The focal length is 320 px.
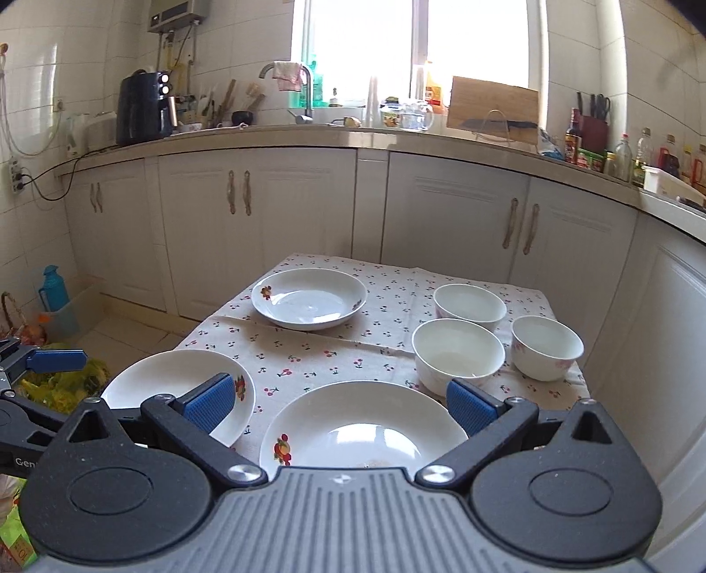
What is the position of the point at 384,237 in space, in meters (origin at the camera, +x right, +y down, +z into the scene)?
(0.120, -0.183, 0.913)

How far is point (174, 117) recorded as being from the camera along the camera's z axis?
100.9 centimetres

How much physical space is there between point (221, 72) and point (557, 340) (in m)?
1.686

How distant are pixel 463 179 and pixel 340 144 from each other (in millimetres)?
335

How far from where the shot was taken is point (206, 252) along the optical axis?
111.3 centimetres

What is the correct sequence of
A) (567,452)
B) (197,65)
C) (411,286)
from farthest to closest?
1. (197,65)
2. (411,286)
3. (567,452)

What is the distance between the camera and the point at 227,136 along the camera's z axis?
84.8cm

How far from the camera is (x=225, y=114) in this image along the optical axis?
1309mm

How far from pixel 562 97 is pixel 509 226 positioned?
2.506 feet

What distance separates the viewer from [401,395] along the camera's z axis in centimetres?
31.9

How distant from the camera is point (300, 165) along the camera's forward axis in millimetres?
879

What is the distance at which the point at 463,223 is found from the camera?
829 mm

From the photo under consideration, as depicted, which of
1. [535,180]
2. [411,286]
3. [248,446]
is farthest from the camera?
[535,180]

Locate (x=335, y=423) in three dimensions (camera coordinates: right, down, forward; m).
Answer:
(-0.006, 0.120, 0.310)

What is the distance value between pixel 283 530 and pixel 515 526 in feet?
0.119

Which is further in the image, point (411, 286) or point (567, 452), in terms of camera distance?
point (411, 286)

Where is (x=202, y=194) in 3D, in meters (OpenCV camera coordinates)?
(-0.476, -0.368, 1.009)

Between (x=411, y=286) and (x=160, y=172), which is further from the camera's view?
(x=160, y=172)

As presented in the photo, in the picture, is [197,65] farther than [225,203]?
Yes

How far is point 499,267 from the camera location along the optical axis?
85.2cm

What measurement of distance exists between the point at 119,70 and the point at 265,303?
1.910 metres

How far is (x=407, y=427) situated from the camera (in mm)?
303

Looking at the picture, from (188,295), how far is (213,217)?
0.383 m
